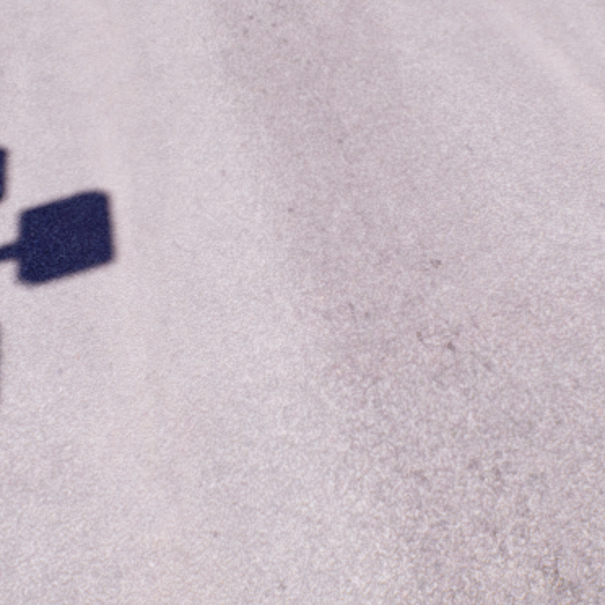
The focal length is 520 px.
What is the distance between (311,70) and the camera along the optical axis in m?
4.44

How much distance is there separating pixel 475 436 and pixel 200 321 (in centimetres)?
177

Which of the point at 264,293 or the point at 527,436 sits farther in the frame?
the point at 264,293

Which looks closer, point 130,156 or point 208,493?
point 208,493

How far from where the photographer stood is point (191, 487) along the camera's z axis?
3053mm

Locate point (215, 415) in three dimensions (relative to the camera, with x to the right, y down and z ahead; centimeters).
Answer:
(-53, 65, 321)

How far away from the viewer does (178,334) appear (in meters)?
3.45

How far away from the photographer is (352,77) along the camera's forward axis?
436cm

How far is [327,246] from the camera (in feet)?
12.0

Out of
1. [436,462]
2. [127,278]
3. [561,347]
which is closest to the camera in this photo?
[436,462]

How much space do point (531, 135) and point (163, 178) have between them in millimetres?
2867

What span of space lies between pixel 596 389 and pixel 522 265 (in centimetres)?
82

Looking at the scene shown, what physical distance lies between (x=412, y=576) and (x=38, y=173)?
12.9 ft

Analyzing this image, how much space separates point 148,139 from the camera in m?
4.25

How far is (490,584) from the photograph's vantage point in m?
2.78

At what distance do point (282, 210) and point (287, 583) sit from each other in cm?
228

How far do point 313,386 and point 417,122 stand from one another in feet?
7.44

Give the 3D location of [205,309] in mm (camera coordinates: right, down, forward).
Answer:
(-660, 30, 3512)

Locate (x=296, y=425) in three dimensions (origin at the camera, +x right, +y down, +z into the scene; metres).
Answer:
(-0.05, 0.68, 3.15)

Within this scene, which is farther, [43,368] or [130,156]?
[130,156]

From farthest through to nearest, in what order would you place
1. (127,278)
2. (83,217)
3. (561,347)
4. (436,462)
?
1. (83,217)
2. (127,278)
3. (561,347)
4. (436,462)

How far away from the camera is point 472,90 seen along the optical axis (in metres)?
4.16

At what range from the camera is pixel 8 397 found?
11.0 ft
